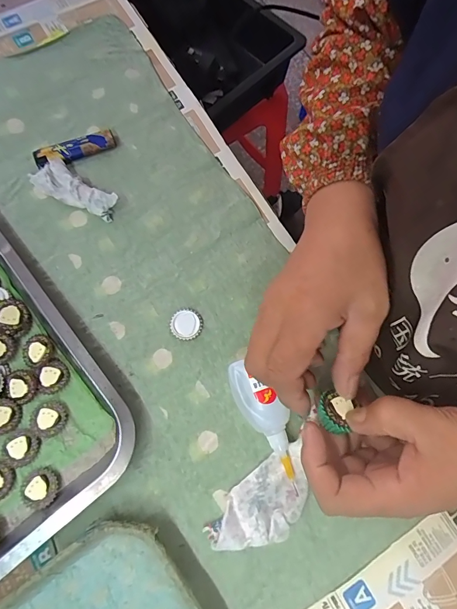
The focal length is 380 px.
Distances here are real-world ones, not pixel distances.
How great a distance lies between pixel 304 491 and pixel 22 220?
0.352 metres

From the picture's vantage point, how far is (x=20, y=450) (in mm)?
299

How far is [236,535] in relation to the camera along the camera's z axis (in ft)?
0.944

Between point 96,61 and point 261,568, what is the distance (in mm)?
513

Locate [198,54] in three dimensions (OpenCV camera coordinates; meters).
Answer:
(-0.056, -0.465, 0.700)

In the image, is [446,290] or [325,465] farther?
[325,465]

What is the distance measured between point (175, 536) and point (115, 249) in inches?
9.96

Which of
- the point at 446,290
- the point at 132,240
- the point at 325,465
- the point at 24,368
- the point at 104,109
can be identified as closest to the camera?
the point at 446,290

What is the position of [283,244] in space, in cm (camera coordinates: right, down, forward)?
(5.5, -5.9, 37.4)

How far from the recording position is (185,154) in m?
0.394

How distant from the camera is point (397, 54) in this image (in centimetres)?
29.5

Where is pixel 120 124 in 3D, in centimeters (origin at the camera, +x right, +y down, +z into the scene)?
(-11.4, -18.8, 39.4)

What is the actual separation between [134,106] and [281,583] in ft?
1.514

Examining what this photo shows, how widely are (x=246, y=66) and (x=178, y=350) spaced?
2.170 feet

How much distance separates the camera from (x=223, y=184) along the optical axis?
38.4 centimetres

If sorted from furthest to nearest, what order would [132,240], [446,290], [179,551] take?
[132,240]
[179,551]
[446,290]

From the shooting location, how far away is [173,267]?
1.180ft

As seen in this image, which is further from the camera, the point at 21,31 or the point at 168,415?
the point at 21,31

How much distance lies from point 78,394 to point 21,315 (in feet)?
0.275

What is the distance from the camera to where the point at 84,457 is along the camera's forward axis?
30.8cm

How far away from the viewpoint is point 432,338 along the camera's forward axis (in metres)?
0.229

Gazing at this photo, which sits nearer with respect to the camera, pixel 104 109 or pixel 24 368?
pixel 24 368

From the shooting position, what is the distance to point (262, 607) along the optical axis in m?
0.287
